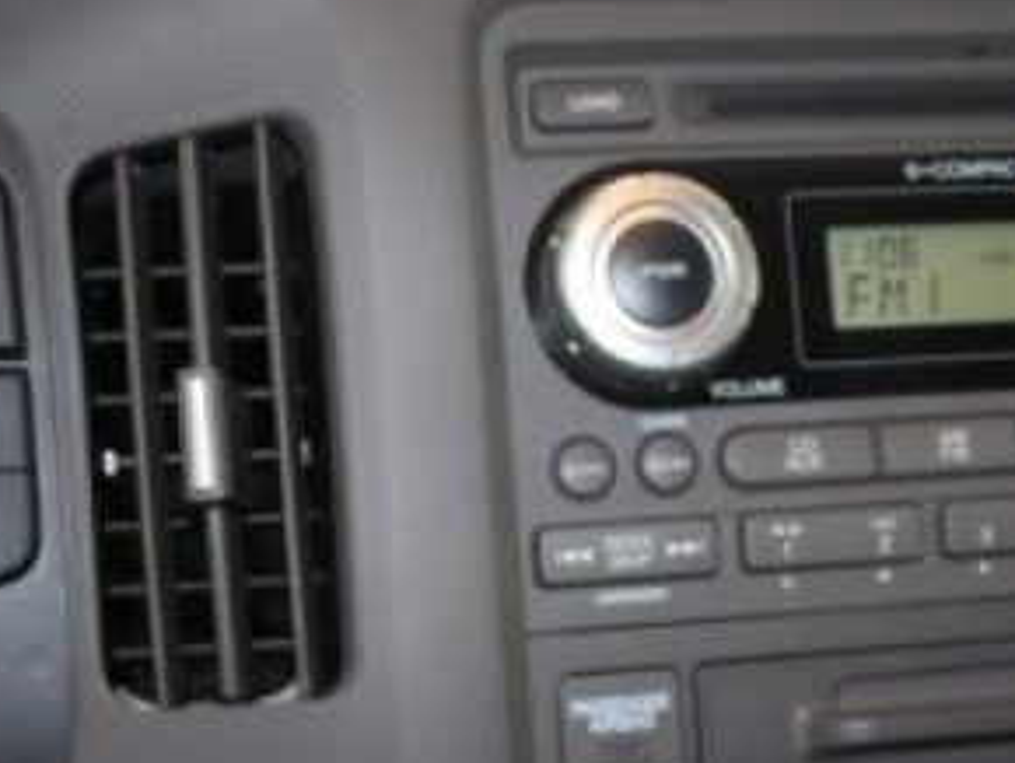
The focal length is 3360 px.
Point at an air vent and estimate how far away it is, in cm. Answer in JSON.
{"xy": [211, 418], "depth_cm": 74.9}
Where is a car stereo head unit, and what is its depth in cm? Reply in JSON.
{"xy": [992, 271], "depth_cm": 79.8}
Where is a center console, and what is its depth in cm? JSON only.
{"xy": [995, 631], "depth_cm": 79.6}
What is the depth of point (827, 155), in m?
0.789
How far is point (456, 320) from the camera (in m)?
0.757
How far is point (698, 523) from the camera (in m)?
0.776
